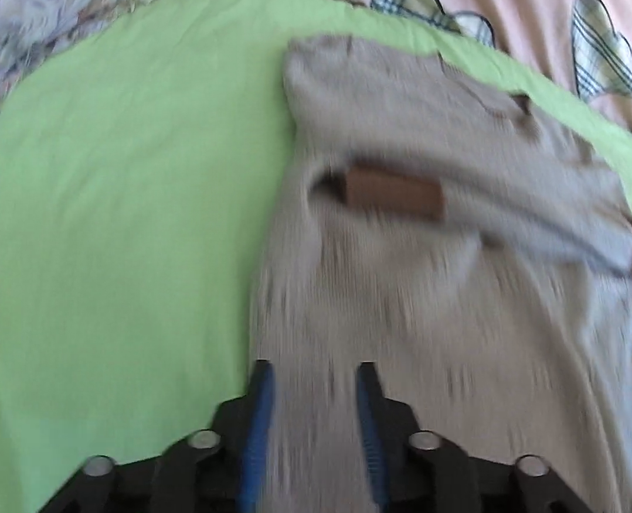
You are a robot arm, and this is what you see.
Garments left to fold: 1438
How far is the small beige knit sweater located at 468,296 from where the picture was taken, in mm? 203 mm
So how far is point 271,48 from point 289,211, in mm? 210 mm
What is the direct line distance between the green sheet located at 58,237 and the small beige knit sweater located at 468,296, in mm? 241 mm
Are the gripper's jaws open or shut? Open
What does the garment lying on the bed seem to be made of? It seems to be made of a soft knitted fabric.
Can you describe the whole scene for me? A greyish-beige knit top is laid out on a bright green sheet, with a small brown block-like piece resting at a fold in it. Patterned fabrics show along the top edge, and two black gripper jaws with blue inner pads reach in from the bottom. The picture is a bit blurry.
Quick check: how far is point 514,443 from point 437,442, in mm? 124 mm
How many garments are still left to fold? 1438 garments
